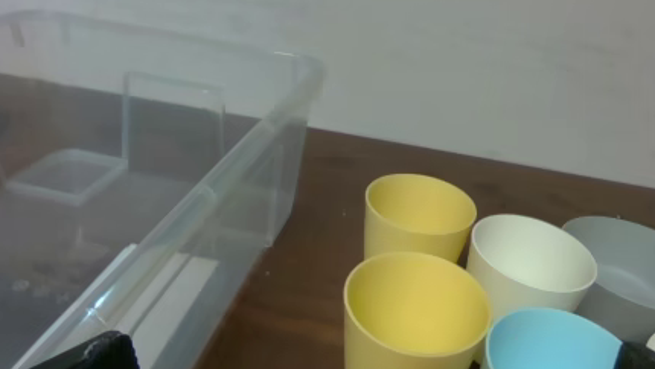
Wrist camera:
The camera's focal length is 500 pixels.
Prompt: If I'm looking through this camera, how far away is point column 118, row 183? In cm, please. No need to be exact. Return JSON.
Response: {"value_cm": 46}

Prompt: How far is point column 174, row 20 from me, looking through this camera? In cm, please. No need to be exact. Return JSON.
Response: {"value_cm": 60}

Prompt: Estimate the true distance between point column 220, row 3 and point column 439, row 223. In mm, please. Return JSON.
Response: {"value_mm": 381}

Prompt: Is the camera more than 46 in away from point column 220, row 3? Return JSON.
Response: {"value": false}

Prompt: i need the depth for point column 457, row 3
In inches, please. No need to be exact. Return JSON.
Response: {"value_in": 21}

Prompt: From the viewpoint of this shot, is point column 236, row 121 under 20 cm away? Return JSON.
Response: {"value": false}

